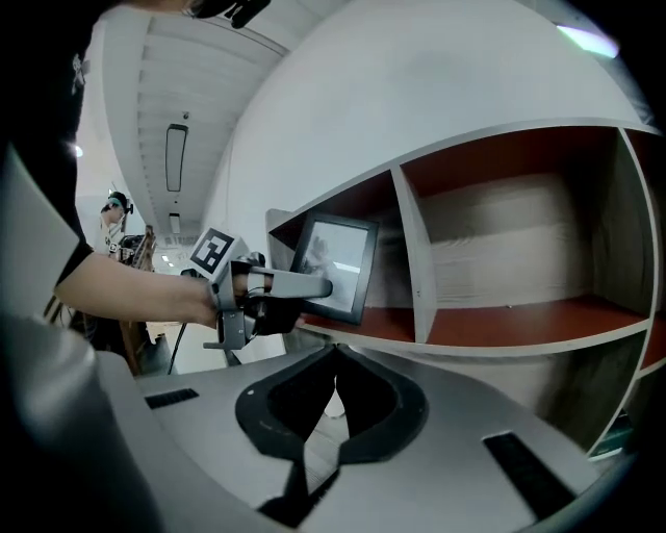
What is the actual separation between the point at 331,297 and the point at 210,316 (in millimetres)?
165

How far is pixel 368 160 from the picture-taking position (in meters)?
0.32

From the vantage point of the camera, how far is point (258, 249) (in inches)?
28.22

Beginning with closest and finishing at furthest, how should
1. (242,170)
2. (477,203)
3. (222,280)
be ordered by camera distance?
(222,280) → (477,203) → (242,170)

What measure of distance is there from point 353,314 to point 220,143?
98.05 inches

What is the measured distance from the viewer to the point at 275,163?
1.937 ft

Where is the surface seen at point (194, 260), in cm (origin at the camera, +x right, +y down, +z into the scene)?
(-17.9, -0.6, 16.0)

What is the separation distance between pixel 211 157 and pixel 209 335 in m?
2.32

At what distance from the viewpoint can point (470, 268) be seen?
0.684 feet

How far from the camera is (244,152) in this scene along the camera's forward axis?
902 millimetres

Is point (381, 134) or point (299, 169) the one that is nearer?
point (381, 134)

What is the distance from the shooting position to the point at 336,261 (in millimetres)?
223

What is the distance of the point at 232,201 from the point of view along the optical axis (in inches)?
40.64

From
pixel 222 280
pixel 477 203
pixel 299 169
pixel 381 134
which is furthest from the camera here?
pixel 299 169

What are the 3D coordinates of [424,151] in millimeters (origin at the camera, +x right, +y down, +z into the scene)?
(96, -123, 134)

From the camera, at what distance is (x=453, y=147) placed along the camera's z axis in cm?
11.6

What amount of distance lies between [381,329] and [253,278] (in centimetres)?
19.0

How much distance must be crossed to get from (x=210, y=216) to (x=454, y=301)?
104.46 inches

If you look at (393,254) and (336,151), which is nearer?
(393,254)

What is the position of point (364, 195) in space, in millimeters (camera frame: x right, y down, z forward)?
(46, -109, 229)

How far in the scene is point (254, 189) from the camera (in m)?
0.74

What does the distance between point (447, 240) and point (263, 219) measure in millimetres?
695

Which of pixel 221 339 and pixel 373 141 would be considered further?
pixel 373 141
